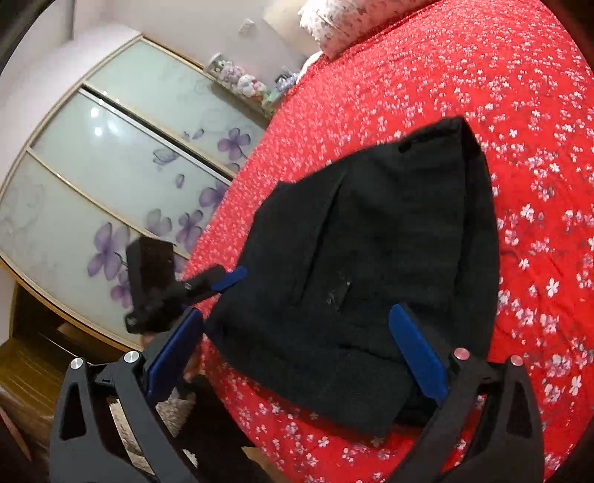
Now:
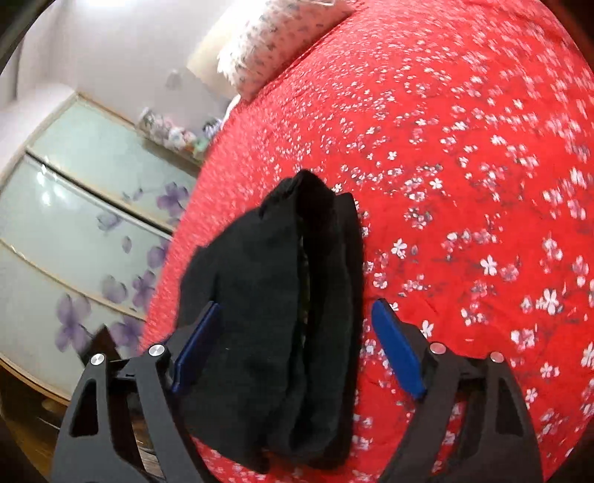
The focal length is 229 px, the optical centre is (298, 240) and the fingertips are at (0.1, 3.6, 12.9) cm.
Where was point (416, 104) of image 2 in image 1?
[530, 97]
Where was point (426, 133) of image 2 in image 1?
[541, 123]
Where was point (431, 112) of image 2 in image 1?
[544, 107]
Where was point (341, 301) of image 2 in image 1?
[487, 247]
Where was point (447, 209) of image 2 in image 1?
[565, 190]
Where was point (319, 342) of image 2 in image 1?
[467, 283]
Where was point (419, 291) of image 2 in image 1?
[546, 252]
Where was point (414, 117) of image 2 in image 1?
[529, 107]
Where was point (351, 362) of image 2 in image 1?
[490, 309]
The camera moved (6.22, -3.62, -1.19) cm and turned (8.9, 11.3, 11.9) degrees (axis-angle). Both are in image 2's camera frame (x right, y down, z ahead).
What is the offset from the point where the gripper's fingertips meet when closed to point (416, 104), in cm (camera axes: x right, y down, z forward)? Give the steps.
Match in image 1: (530, 97)
Lens distortion: too large to triangulate
Depth by eye ≈ 17.5 cm
Right of the camera ≈ 11.8 cm
Down from the camera ≈ -13.4 cm
Offset = (right, down, depth) - fingertips = (11.8, -13.4, 17.5) - (0.1, 3.6, 12.9) = (11.7, -17.0, 4.6) cm
Between the fingers? no
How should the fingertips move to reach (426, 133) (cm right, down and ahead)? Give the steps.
Match in image 1: (541, 123)
Lens distortion: too large to triangulate
Depth by eye ≈ 15.6 cm
Right of the camera ≈ 10.8 cm
Down from the camera ≈ -9.0 cm
Offset = (right, down, depth) - fingertips = (10.8, -9.0, 15.6) - (0.1, 3.6, 12.9) = (10.7, -12.6, 2.7) cm
Between the fingers? no
